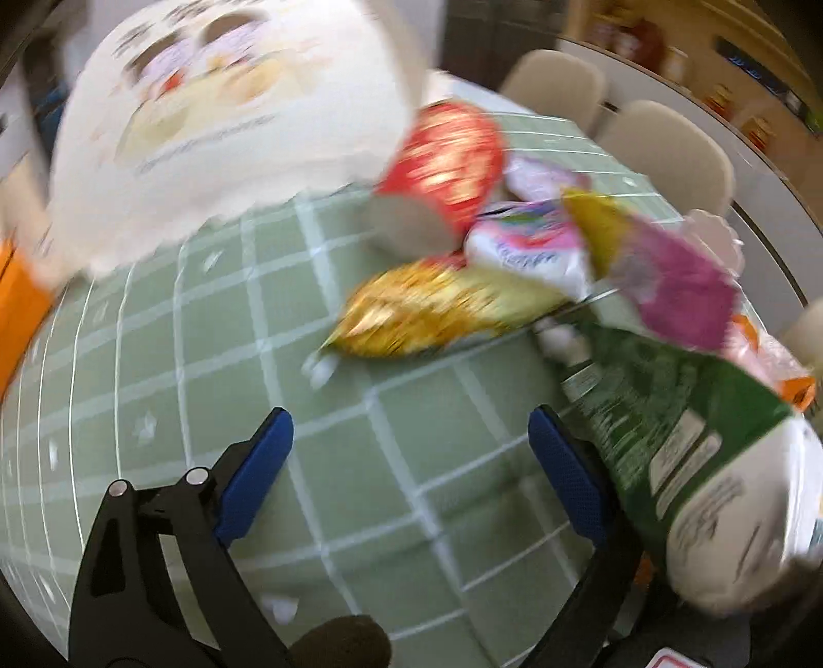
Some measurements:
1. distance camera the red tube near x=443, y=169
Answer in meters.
Approx. 0.136 m
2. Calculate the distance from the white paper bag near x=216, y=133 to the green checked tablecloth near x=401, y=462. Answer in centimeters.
Approx. 25.4 cm
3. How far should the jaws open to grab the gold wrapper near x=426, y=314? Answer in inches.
Approx. 1.5 in
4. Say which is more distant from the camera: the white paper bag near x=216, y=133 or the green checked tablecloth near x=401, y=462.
The white paper bag
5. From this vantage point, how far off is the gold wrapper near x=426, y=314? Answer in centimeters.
Approx. 12.2 cm
